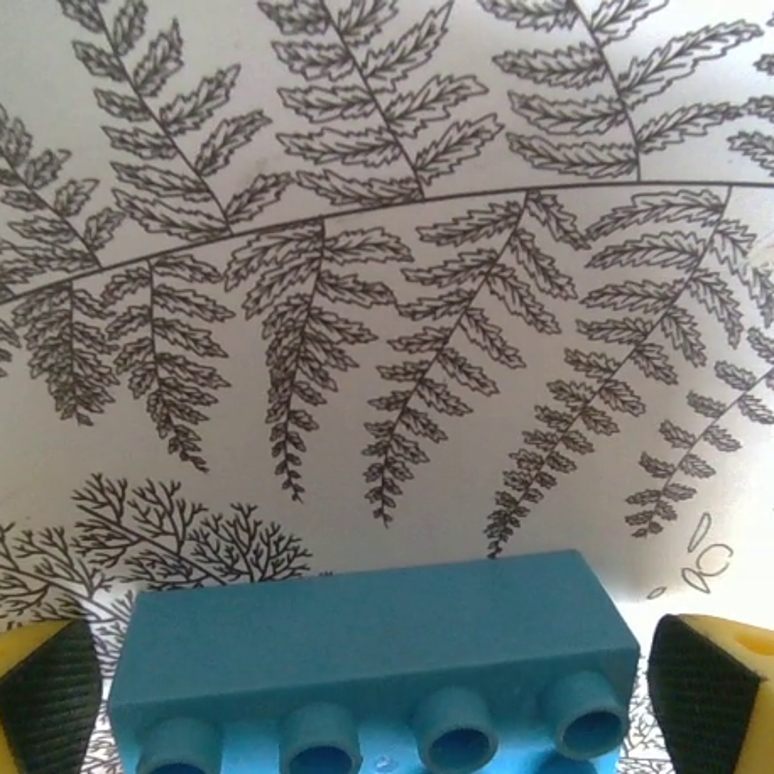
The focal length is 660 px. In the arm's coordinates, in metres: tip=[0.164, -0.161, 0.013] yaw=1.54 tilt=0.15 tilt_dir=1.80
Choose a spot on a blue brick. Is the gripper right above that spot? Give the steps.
Blue brick: at (394, 683)
Going straight down, the gripper lands at: (373, 647)
Error right in the picture ≈ 0.001 m
Error up in the picture ≈ 0.009 m (measured in the arm's xy plane; from this camera angle, the point appears below the landing spot)
Picture right, in the arm's axes = (cos(yaw), sin(yaw)) = (cos(1.54), sin(1.54)) = (0.031, 1.000)
Picture up, in the arm's axes = (-sin(yaw), cos(yaw)) = (-1.000, 0.031)
Move = error right * picture right + error up * picture up = 0.001 * (0.031, 1.000) + 0.009 * (-1.000, 0.031) = (-0.009, 0.001) m
Target = tip + move = (0.164, -0.161) + (-0.009, 0.001) = (0.155, -0.160) m
Length of the move = sqrt((-0.009)^2 + 0.001^2) = 0.009 m
Lined up (within 0.02 m)? 0.009 < 0.02, so yes
